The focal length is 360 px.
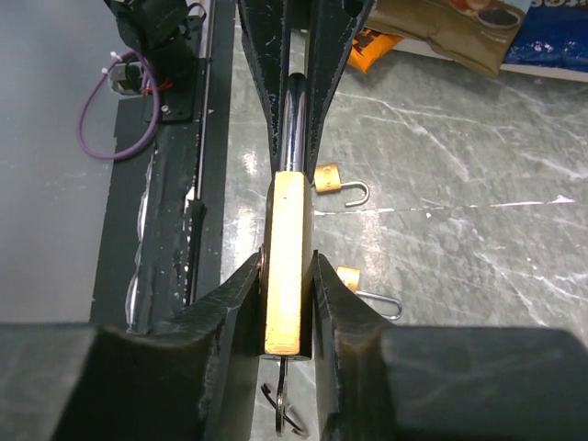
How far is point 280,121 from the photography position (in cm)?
14.1

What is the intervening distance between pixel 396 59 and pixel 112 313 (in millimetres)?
512

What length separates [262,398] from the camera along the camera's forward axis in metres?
0.384

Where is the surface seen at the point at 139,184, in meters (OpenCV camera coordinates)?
(-0.217, -0.046, 0.484)

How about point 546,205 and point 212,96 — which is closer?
point 546,205

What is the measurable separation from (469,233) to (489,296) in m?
0.075

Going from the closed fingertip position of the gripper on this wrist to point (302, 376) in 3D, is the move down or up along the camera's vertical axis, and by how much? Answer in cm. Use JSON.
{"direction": "down", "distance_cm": 15.2}

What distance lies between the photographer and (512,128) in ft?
1.549

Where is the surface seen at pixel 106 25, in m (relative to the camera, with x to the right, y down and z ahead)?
(-0.326, -0.323, 0.598)

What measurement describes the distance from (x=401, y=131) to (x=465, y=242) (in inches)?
6.54

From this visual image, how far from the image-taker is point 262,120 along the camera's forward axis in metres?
0.508

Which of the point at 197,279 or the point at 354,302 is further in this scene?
the point at 197,279

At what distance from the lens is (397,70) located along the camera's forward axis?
51.9 cm

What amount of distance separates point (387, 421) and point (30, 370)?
0.102 feet

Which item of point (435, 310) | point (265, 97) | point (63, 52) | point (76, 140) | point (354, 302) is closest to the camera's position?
point (354, 302)

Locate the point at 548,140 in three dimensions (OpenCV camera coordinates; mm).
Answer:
(321, -101, 462)

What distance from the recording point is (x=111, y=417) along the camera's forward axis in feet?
0.116

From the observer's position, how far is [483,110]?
19.08 inches

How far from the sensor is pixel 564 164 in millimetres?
448

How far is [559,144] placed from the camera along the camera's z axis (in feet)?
1.505

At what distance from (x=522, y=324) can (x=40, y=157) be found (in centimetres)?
66.0

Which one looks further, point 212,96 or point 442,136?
point 212,96

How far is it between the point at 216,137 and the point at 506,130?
392 millimetres

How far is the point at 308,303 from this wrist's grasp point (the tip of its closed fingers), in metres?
0.050

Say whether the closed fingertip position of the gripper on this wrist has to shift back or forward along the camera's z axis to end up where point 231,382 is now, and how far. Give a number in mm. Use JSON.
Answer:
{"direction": "back", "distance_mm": 76}

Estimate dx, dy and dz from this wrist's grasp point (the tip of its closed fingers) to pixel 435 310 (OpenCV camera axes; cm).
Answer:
(15.5, 8.5, 25.2)

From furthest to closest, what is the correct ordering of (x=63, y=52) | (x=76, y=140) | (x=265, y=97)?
1. (x=63, y=52)
2. (x=76, y=140)
3. (x=265, y=97)
